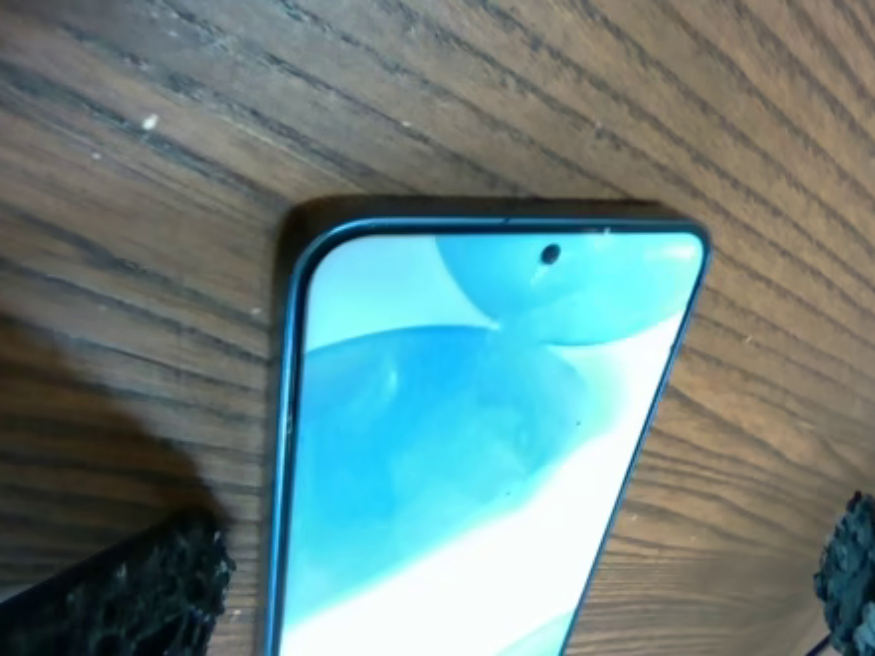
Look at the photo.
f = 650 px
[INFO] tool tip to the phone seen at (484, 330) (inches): 1.3
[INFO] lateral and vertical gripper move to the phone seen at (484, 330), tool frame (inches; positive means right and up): [-0.2, 1.1]
